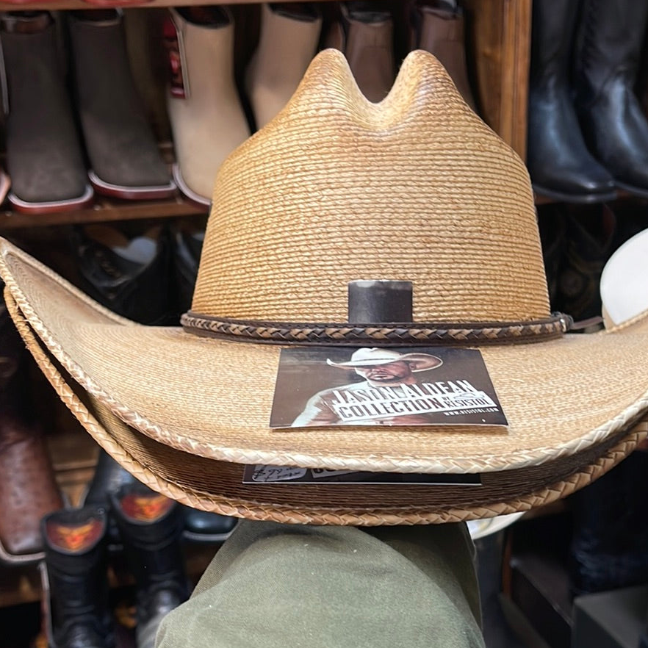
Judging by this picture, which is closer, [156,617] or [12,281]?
[12,281]

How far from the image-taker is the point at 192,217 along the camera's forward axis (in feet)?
4.63

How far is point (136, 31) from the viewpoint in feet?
4.38

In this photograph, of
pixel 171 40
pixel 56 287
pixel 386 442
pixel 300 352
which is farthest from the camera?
pixel 171 40

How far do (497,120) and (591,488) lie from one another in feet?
2.30

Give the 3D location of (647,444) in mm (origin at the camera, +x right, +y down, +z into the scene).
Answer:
(618, 230, 1329)

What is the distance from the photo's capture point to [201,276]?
2.22ft

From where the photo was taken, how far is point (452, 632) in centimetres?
39

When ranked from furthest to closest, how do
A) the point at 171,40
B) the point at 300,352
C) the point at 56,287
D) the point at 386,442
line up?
the point at 171,40 > the point at 56,287 > the point at 300,352 > the point at 386,442

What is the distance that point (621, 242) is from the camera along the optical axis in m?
1.44

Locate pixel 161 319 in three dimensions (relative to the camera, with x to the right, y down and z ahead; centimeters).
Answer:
(-31, -1, 133)

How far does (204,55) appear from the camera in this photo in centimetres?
118

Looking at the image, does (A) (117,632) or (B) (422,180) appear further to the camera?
(A) (117,632)

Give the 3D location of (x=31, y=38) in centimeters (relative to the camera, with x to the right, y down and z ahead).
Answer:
(-47, -45, 112)

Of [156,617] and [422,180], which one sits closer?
[422,180]

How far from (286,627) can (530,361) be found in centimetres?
29

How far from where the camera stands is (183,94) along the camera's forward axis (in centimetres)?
122

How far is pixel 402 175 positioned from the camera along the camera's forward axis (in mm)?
567

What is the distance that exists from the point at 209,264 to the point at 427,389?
0.27m

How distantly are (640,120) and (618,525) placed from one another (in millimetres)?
773

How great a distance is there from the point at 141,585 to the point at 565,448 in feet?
3.44

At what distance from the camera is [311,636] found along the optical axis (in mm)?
358

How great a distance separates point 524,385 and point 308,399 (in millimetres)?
160
